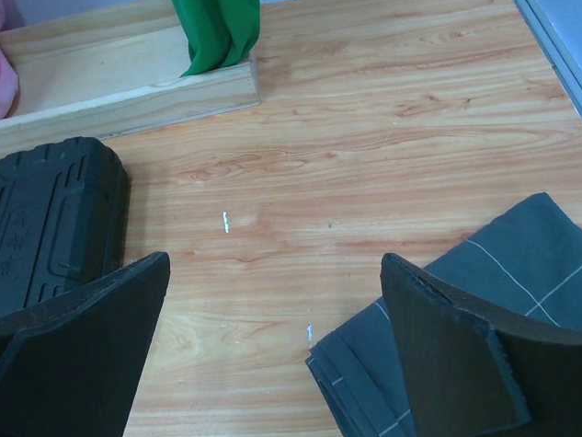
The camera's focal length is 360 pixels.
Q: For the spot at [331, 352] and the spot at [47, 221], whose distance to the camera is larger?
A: The spot at [47, 221] is deeper.
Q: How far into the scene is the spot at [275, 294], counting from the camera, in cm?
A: I'd say 32.5 centimetres.
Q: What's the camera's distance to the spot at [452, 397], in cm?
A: Around 8.8 centimetres.
